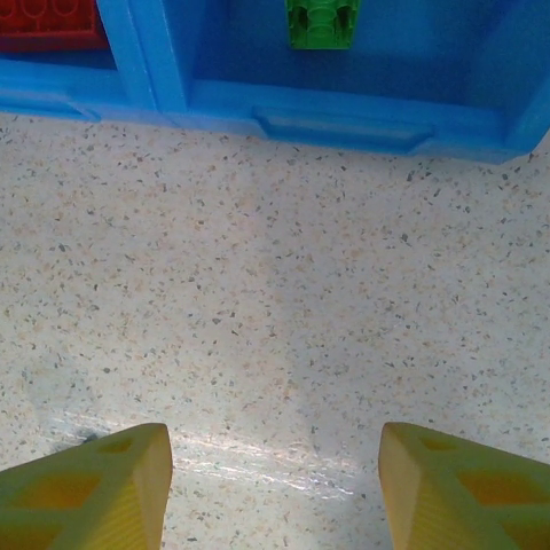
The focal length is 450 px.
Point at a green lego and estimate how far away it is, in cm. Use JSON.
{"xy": [320, 23], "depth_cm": 20.4}
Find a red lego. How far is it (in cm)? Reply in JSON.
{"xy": [12, 25], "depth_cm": 22.3}
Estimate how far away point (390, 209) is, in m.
0.23
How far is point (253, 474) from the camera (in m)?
0.25
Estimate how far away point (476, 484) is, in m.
0.07
